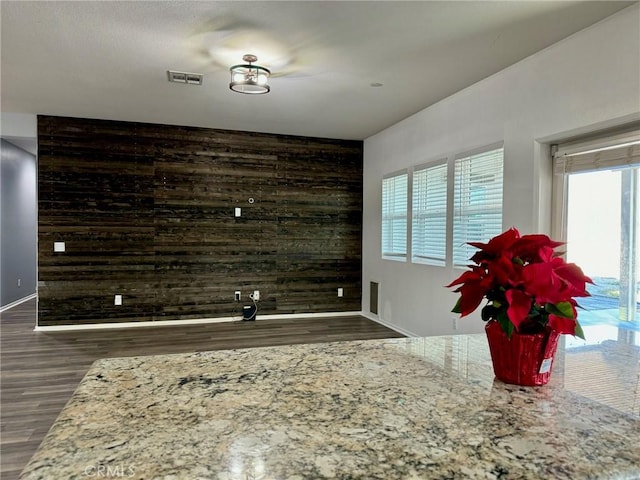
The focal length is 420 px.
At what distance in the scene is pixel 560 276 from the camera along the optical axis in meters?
0.97

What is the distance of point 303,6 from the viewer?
107 inches

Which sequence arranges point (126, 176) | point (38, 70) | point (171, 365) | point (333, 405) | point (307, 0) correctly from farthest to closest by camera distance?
point (126, 176) → point (38, 70) → point (307, 0) → point (171, 365) → point (333, 405)

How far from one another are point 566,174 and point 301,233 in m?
4.01

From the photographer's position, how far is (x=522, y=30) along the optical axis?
9.86 ft

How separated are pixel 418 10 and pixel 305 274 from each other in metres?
4.45

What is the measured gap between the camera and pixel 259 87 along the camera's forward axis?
154 inches

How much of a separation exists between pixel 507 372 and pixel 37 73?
4.71 m

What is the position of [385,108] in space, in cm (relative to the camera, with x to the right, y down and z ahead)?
(79, -158, 499)

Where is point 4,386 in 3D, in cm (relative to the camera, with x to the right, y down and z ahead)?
(-269, 125, 354)

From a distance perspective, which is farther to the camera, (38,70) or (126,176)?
(126,176)

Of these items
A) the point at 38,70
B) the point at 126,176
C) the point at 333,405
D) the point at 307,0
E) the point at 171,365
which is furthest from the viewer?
the point at 126,176

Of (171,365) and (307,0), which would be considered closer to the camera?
(171,365)

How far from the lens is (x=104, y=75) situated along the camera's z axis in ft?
13.1

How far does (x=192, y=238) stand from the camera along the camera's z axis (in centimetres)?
607

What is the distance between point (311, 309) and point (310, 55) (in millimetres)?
4133

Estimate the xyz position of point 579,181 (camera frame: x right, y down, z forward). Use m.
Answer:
(1.99, -0.45, 3.19)

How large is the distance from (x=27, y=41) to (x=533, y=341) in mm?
4043

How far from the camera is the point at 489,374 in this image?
1117 mm

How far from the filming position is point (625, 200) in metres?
2.78

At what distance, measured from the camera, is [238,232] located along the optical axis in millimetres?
6273

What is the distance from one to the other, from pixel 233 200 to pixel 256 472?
5.79 meters
